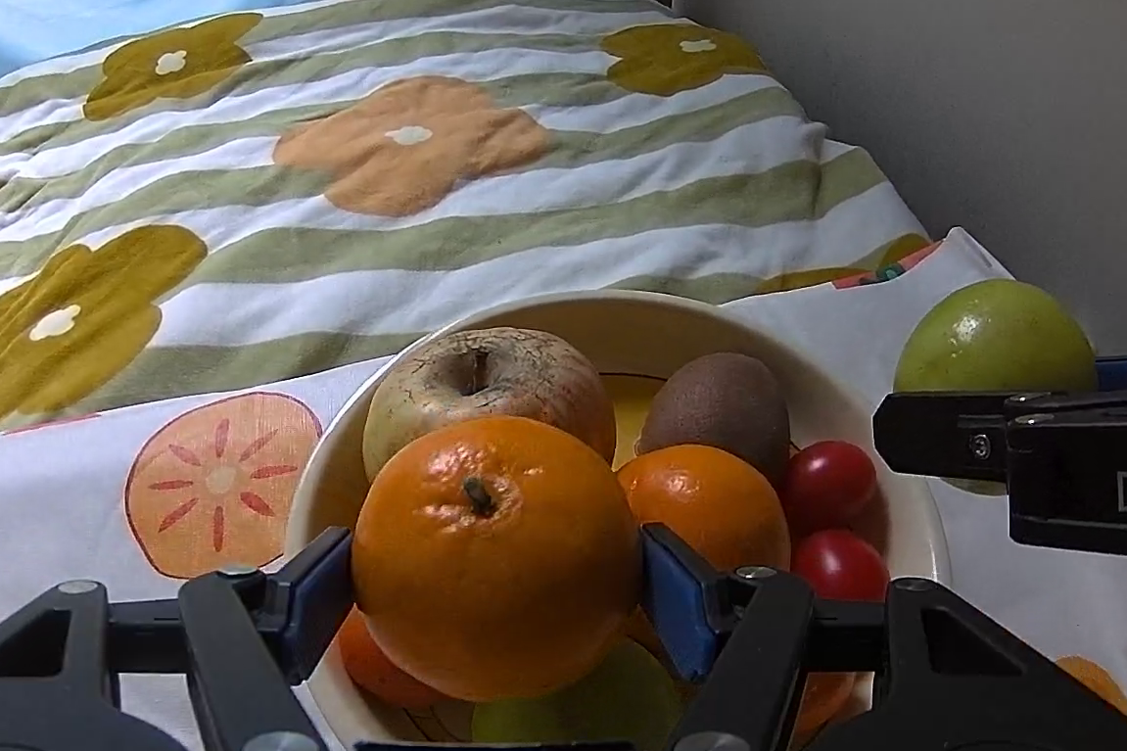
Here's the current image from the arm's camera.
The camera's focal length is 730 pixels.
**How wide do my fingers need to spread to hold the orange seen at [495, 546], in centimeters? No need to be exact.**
Around 5 cm, I'd say.

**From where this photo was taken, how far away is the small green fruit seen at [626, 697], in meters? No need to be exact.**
Somewhere near 0.15 m.

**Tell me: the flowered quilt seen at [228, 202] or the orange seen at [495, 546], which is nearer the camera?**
The orange is closer to the camera.

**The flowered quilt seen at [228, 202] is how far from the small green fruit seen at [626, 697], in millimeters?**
About 652 mm.

